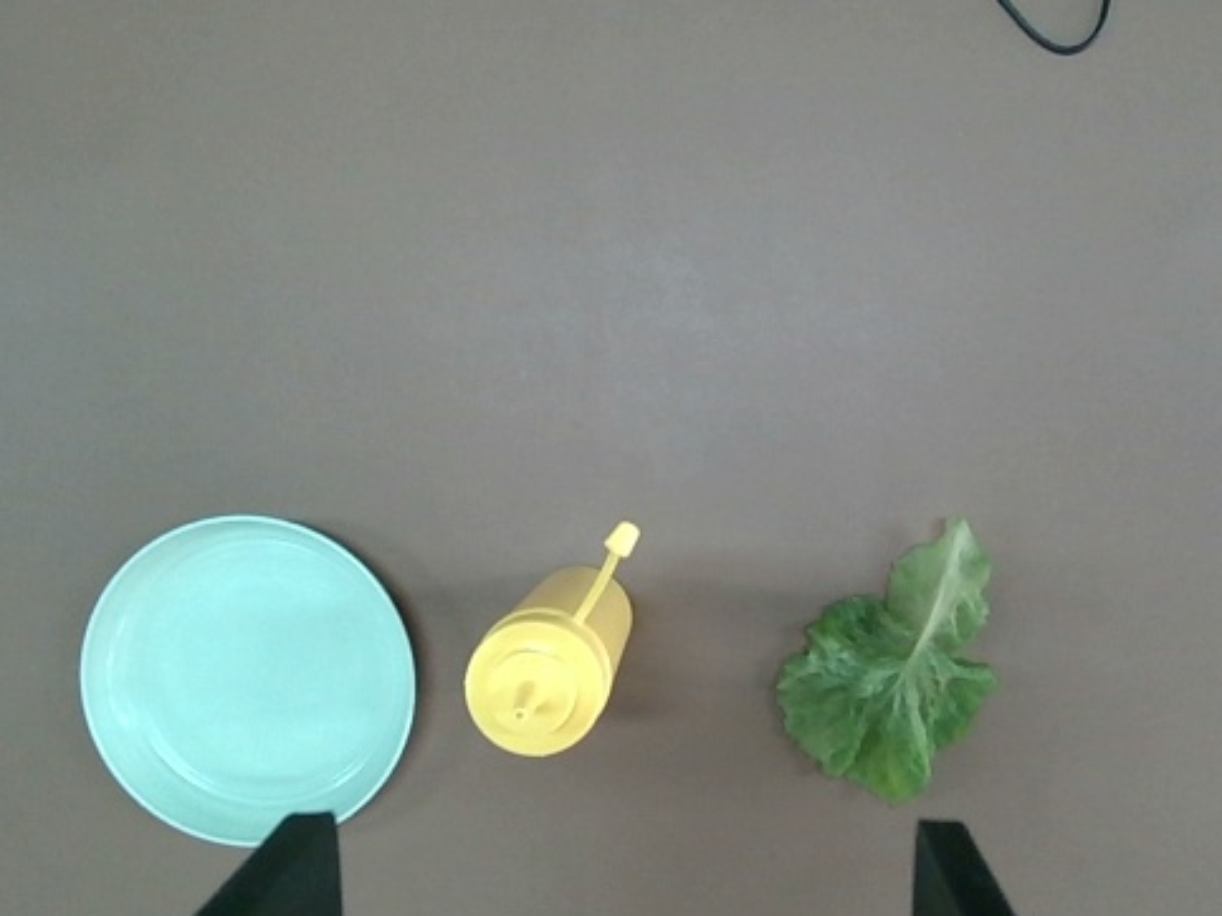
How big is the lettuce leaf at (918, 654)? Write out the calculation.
Physical span ≈ 14.2 cm
Edge pixels: (815, 758), (983, 590)
Apparent span = sqrt((983 - 815)^2 + (758 - 590)^2) = 238 px
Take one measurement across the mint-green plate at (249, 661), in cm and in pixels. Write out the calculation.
Physical span ≈ 19.5 cm
Edge pixels: (90, 722), (406, 631)
Apparent span = sqrt((406 - 90)^2 + (722 - 631)^2) = 329 px
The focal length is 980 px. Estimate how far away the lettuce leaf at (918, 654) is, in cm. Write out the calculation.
Depth = focal length * physical span / apparent span = 980 * 14.2 / 238 = 58.5 cm
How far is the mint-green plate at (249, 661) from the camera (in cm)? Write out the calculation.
Depth = focal length * physical span / apparent span = 980 * 19.5 / 329 = 58.1 cm
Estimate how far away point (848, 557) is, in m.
0.592
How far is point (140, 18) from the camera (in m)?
0.572
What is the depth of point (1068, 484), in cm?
58.8
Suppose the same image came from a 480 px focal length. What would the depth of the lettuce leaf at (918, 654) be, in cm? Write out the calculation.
Depth = focal length * physical span / apparent span = 480 * 14.2 / 238 = 28.6 cm
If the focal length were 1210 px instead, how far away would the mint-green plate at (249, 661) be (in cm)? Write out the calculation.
Depth = focal length * physical span / apparent span = 1210 * 19.5 / 329 = 71.7 cm
